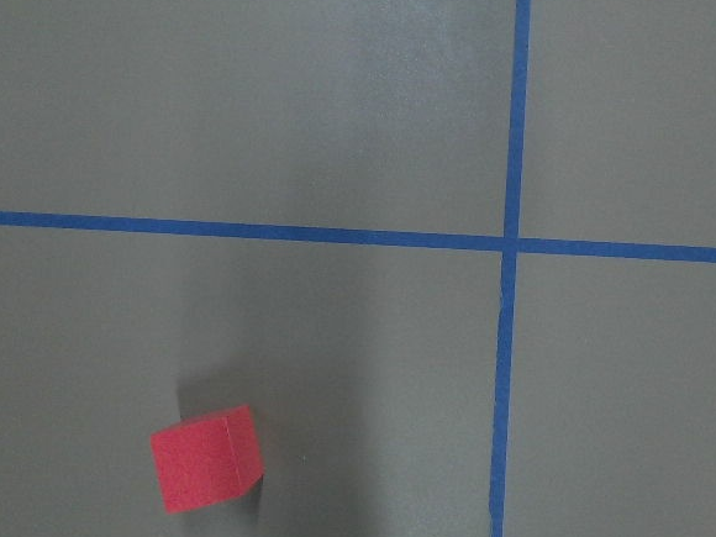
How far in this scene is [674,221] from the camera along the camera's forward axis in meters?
0.386

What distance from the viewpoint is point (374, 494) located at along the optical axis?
39.2cm

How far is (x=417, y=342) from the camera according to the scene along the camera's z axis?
39.5 centimetres

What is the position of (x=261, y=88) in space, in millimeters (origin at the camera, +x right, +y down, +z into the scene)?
(-70, -130, 413)

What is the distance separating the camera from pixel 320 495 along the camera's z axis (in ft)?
1.297

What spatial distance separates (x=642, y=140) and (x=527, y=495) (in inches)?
10.11

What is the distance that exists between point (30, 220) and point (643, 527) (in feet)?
1.584

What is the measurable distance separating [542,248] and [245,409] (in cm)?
23.4

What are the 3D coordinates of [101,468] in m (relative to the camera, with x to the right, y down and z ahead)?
(-0.183, 0.143, 0.408)

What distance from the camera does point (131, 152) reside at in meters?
0.418

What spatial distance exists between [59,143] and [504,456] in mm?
389

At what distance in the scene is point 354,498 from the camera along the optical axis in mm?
393

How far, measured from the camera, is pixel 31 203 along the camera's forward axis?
16.59 inches

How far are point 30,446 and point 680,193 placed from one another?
1.615ft

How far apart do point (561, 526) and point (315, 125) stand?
326mm

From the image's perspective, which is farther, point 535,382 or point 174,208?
point 174,208

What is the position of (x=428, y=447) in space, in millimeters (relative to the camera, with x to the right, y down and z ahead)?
(49, 124, 391)

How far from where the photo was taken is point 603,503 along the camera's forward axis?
0.380m

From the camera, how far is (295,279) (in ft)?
1.326
